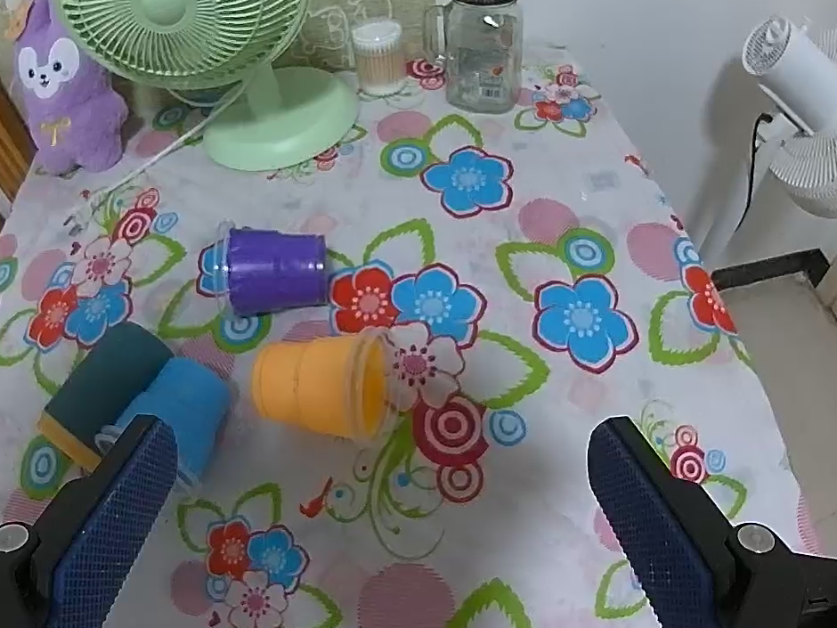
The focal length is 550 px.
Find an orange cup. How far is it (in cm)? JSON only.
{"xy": [323, 384], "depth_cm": 31.6}
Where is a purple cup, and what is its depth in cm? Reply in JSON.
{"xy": [274, 271], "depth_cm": 38.8}
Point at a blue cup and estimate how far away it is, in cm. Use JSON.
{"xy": [185, 395], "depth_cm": 33.2}
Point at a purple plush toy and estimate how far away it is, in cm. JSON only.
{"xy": [76, 114], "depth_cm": 52.9}
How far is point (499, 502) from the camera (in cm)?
31.8
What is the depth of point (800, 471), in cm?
91.9
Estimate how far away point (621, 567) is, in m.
0.28
